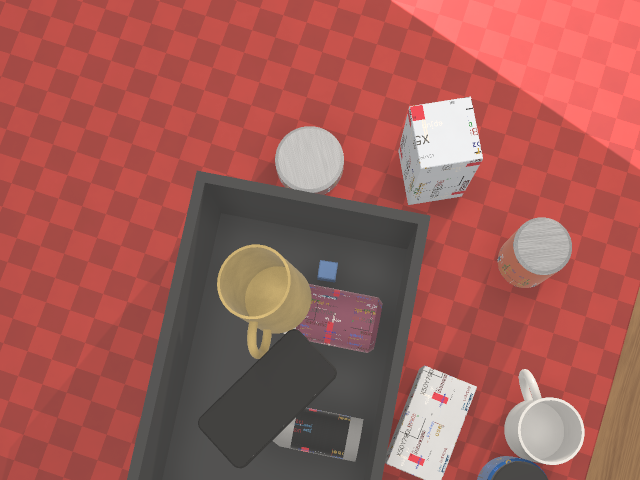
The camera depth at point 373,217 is 1.14 m.
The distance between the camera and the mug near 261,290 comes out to 1.22 m.
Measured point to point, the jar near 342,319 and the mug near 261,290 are 0.10 m apart.
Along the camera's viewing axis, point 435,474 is 1.17 m out.
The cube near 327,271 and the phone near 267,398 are 0.20 m apart.
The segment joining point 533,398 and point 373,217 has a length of 0.28 m.
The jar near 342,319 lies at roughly 1.21 m from the camera.
